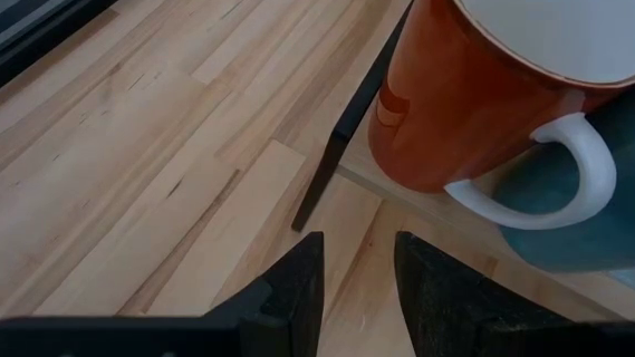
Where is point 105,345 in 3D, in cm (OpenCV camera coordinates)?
(-2.0, 1.6, 3.5)

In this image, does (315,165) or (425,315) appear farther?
(315,165)

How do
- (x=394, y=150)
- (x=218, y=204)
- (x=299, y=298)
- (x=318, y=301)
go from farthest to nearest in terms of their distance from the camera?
(x=218, y=204) > (x=394, y=150) > (x=318, y=301) > (x=299, y=298)

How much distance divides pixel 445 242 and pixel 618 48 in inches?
10.42

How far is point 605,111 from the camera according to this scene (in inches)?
5.54

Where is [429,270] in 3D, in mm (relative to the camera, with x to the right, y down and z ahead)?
(24, 20, 78)

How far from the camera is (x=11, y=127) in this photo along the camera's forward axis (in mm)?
348

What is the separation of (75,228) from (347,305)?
0.819 ft

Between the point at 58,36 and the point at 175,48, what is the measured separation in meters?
0.114

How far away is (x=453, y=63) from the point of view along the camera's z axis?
131 mm

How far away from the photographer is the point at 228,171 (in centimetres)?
36.3

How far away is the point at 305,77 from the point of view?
424 mm

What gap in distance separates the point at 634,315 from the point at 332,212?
241mm

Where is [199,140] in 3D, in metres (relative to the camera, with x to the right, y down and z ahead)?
(-0.119, -0.039, 0.372)

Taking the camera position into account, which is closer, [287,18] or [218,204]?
[218,204]

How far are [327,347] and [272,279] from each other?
26.9 centimetres

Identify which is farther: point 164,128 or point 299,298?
point 164,128

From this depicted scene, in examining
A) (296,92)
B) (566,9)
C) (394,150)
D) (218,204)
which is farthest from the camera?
(296,92)

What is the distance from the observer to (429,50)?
0.138 m

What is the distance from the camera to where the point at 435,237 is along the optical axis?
14.44 inches

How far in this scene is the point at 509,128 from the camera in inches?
5.45

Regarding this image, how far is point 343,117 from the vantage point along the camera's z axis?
207 millimetres

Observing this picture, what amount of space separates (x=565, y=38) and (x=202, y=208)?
11.98 inches
